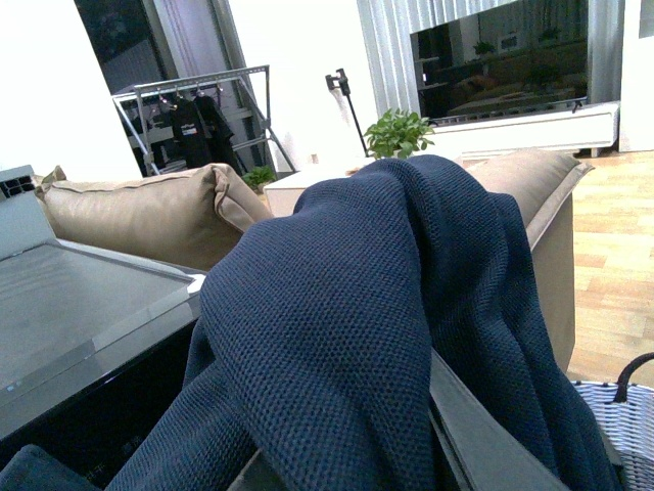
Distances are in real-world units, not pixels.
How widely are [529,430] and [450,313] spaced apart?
3.0cm

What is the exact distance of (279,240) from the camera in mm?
85

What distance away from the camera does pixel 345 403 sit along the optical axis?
63 mm

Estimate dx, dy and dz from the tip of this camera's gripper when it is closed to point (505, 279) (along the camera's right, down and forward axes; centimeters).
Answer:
(3.7, -1.1, 0.7)

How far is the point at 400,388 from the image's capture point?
6.5 centimetres

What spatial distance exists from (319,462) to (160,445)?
0.156 ft

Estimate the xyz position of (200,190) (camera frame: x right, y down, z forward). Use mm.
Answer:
(-195, -95, 634)

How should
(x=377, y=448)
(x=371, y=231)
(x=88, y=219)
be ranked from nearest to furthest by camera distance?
(x=377, y=448) → (x=371, y=231) → (x=88, y=219)

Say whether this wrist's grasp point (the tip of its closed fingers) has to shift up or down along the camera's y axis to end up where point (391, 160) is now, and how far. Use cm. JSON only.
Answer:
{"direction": "up", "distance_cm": 4.2}

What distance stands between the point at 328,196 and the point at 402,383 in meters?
0.048

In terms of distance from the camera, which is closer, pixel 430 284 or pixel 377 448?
pixel 377 448

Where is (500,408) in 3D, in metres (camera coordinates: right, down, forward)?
(0.039, 0.036, 0.092)

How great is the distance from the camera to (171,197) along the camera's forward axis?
671 mm

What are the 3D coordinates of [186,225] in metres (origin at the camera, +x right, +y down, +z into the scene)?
(-0.225, -0.042, 0.656)

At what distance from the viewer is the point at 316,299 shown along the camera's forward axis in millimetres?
71

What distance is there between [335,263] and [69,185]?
1093 millimetres

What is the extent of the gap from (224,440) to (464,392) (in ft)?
0.150

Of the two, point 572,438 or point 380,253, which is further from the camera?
point 572,438

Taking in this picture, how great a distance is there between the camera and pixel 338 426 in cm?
6.2

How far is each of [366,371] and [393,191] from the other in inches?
1.75

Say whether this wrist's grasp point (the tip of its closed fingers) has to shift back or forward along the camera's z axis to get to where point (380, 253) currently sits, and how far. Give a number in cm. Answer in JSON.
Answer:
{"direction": "back", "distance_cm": 2.2}

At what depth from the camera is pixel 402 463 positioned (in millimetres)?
61

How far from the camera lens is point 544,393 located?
102 millimetres

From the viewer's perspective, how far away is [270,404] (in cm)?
6.2

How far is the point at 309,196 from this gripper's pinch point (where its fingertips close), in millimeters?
35

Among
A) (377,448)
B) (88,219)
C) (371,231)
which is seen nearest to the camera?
(377,448)

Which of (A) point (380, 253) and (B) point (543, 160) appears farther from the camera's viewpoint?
(B) point (543, 160)
